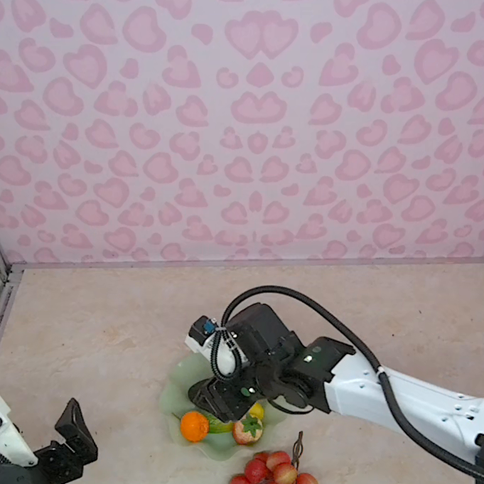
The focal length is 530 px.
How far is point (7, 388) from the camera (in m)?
1.033
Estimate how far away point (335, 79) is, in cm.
94.9
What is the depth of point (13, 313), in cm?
115.9
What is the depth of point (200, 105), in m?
0.987
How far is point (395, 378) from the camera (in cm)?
57.1
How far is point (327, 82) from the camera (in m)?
0.950
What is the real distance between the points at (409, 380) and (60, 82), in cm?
78.0
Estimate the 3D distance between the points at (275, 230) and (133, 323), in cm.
37.9
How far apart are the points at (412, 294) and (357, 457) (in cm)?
42.3
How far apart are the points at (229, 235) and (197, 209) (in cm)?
10.1
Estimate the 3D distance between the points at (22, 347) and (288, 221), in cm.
62.4
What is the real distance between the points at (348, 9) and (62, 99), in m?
0.517
